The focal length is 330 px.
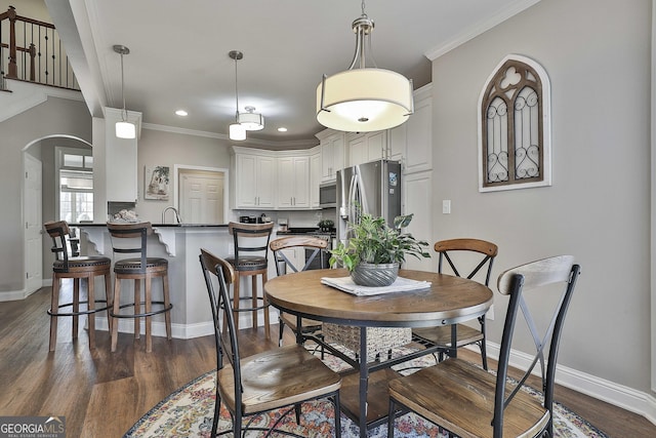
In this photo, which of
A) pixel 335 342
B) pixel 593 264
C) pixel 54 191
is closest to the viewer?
pixel 335 342

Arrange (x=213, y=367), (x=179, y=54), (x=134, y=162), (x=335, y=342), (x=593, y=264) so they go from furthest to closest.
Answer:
(x=134, y=162) > (x=179, y=54) > (x=213, y=367) > (x=593, y=264) > (x=335, y=342)

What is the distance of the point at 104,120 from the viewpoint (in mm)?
4328

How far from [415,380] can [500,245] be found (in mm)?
1686

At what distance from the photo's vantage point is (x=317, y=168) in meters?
5.80

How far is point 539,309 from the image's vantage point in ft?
7.60

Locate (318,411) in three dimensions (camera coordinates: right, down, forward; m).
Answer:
(-0.05, 1.06, 1.82)

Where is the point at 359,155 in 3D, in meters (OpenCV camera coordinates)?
(0.42, -0.86, 4.46)

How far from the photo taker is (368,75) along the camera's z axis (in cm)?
156

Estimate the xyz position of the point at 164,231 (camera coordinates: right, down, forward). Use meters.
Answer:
(-1.46, 0.11, 2.96)

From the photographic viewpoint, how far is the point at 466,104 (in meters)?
2.81

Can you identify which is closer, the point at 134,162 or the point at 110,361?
the point at 110,361

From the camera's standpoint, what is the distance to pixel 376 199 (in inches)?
145

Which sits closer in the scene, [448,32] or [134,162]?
[448,32]

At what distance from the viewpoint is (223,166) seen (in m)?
5.87

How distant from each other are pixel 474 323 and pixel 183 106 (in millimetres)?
4333

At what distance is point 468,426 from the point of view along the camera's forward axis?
0.98 m

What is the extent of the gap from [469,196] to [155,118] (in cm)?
455

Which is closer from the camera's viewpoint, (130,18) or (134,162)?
(130,18)

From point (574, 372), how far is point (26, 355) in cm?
397

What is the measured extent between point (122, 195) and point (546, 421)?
189 inches

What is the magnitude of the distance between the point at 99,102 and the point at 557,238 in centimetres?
471

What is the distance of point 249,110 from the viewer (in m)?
4.28
